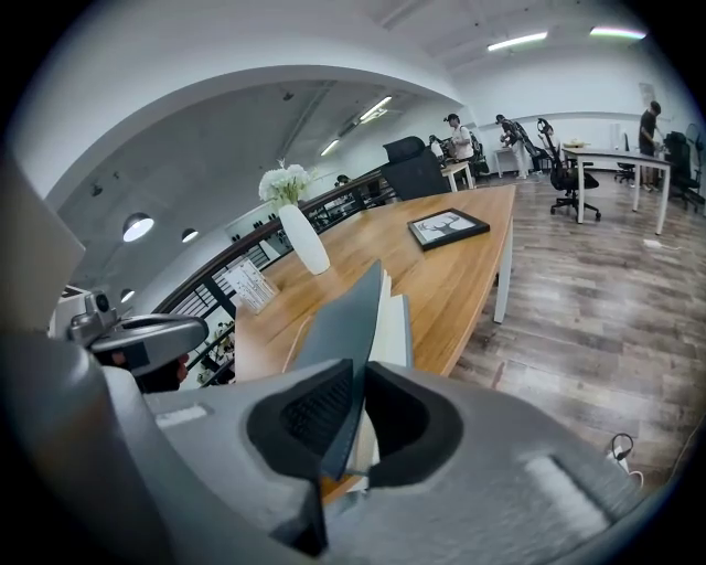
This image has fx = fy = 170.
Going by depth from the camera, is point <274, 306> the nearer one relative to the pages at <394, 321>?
Nope
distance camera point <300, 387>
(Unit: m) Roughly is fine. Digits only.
0.06
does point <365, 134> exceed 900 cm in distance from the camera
Nope
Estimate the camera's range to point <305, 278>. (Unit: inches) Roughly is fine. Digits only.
19
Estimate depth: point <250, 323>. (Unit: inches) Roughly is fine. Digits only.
15
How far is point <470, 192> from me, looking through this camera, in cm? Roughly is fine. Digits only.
57
